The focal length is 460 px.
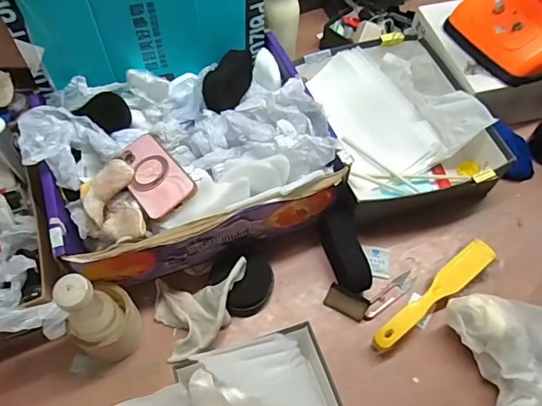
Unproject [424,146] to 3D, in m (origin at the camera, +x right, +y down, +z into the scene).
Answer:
(0.252, -0.093, 0.785)

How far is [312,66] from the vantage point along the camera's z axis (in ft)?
2.83

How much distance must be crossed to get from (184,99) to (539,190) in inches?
23.76

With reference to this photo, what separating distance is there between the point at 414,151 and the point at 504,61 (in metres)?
0.19

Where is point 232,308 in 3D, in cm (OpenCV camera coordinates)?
(-5.6, 15.3, 66.8)

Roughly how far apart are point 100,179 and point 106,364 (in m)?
0.25

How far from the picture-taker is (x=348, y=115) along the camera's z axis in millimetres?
869

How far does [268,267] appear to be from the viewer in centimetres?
68.4

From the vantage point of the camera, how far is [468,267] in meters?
0.69

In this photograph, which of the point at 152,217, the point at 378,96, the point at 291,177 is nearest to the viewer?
the point at 152,217

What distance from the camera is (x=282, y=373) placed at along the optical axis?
1.839 feet

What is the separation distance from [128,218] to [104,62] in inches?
10.19

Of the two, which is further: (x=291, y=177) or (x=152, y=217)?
(x=291, y=177)

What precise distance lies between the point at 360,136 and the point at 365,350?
0.39 m

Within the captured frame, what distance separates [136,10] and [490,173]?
0.55 metres

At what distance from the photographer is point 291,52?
0.83 m

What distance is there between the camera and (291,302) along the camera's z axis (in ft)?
2.26

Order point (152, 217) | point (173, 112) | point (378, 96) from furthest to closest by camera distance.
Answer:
point (378, 96) > point (173, 112) > point (152, 217)

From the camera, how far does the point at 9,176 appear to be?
712mm

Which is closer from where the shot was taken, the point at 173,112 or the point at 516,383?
the point at 516,383

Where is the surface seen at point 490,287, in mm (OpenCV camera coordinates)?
(313, 122, 690)

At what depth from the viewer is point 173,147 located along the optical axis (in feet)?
2.17

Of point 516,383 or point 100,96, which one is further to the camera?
point 100,96
